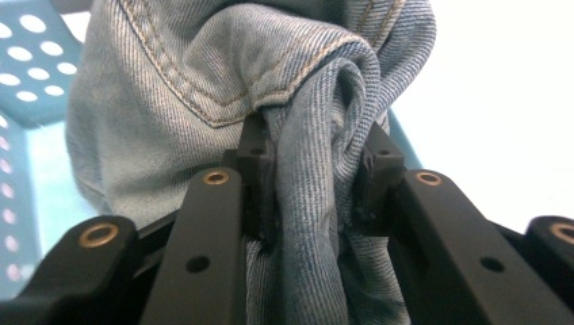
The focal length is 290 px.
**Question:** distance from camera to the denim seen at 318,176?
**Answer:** roughly 0.079 m

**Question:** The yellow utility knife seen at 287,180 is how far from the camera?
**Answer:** I'd need a view that shows the yellow utility knife, and this one doesn't.

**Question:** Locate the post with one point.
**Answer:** I can't spot any post.

